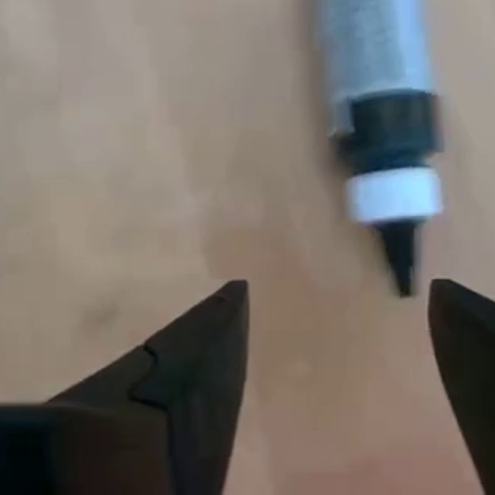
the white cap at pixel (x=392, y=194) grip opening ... 0.015 m
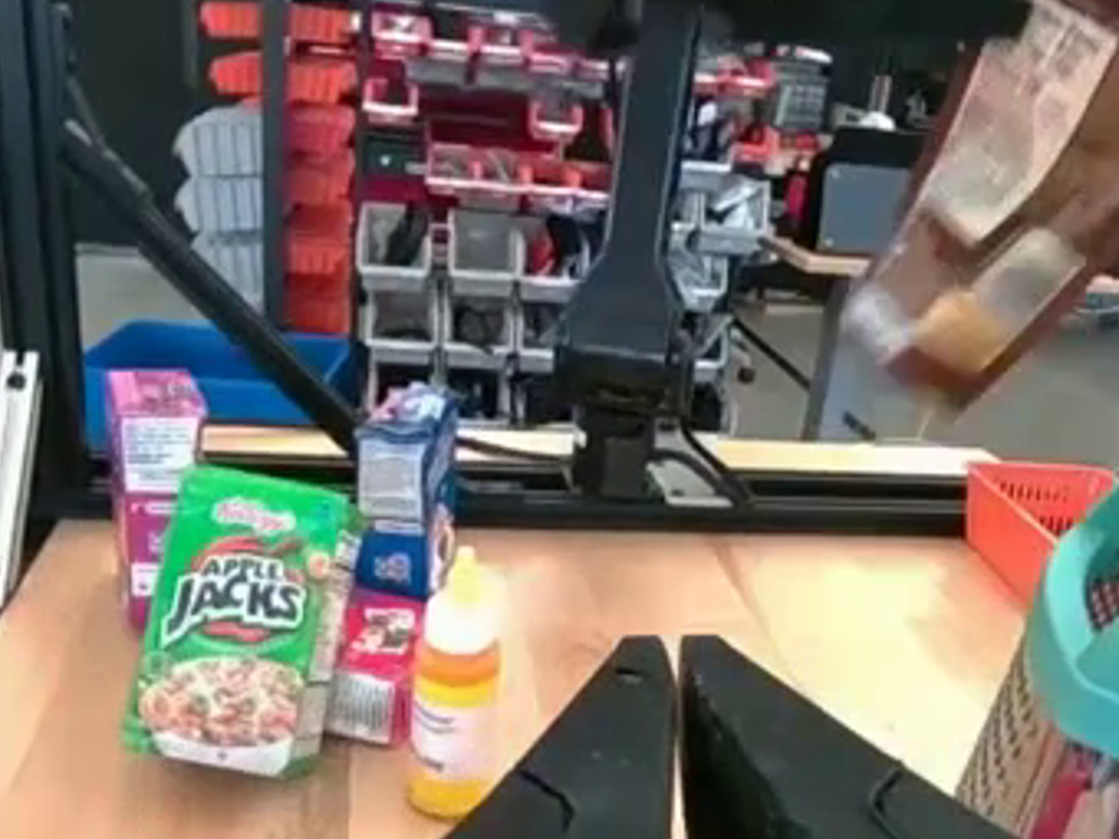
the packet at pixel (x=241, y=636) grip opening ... 0.077 m
